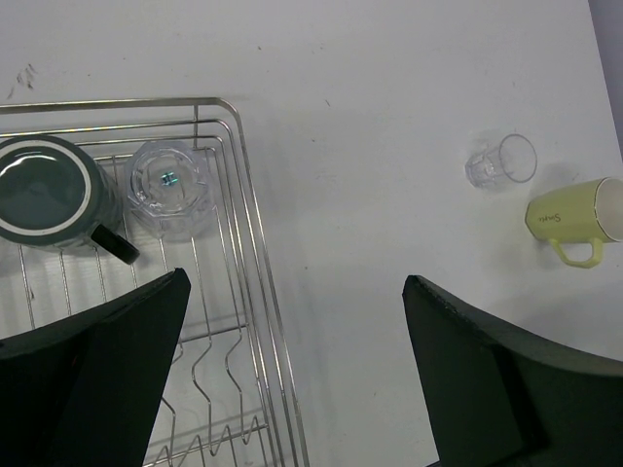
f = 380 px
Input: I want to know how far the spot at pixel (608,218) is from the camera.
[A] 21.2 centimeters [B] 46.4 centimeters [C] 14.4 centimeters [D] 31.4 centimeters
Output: B
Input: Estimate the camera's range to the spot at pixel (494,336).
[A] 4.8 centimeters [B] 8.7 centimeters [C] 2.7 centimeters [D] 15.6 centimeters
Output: B
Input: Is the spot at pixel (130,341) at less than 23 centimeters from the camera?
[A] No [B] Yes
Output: B
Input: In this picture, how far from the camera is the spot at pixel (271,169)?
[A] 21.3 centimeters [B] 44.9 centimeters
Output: B
